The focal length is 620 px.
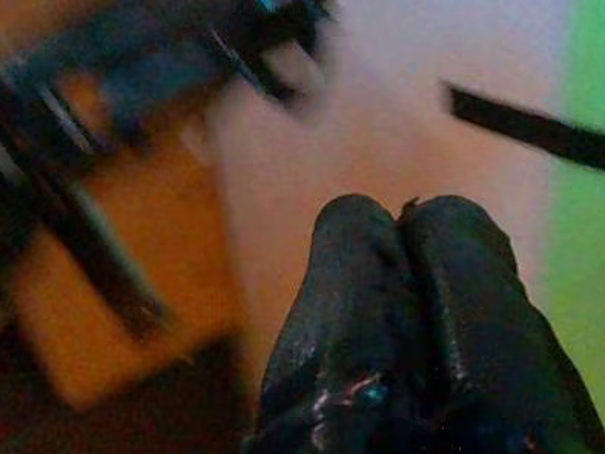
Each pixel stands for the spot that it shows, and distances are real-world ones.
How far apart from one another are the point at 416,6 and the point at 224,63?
0.226 meters

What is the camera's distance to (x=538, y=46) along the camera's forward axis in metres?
0.267

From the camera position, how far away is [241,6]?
11.6 cm

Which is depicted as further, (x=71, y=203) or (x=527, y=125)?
(x=527, y=125)

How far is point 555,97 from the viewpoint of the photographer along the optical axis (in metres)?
0.269

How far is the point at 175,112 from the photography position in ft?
0.413

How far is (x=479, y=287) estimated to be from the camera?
0.228ft

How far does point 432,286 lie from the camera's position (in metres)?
0.072

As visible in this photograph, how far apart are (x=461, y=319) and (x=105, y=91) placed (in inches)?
3.43

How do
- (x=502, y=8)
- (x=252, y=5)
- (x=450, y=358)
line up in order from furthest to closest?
(x=502, y=8), (x=252, y=5), (x=450, y=358)

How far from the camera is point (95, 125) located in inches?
4.97

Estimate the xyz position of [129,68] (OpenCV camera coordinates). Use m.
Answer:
(-0.033, -0.031, 0.120)

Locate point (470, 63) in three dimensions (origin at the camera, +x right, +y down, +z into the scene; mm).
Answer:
(85, -83, 301)

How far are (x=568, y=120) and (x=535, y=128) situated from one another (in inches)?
0.78

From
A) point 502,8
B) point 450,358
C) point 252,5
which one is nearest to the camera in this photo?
point 450,358

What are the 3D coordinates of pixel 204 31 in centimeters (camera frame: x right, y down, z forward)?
(-1.9, -3.8, 11.7)

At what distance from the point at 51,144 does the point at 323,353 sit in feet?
0.291

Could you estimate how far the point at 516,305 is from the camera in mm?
68

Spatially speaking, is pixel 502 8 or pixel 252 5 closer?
pixel 252 5

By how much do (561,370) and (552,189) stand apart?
0.246m

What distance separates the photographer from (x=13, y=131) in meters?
0.125

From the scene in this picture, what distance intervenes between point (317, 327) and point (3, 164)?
0.083 meters
